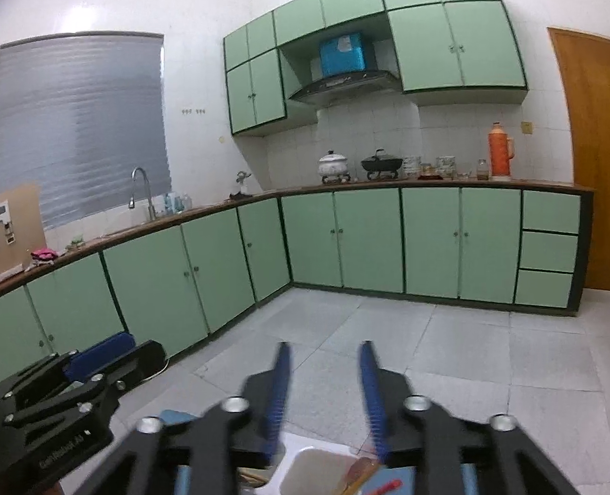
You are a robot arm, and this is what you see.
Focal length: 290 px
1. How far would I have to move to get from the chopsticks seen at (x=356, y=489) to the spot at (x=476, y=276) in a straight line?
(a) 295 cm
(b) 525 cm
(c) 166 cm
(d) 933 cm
c
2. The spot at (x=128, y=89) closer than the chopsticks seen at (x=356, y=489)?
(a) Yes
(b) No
b
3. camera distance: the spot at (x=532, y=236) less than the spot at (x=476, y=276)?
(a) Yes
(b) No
a
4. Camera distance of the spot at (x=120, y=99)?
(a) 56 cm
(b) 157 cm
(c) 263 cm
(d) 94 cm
b
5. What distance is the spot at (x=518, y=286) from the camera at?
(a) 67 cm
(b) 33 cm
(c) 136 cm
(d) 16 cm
c
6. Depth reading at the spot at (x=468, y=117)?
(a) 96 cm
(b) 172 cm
b
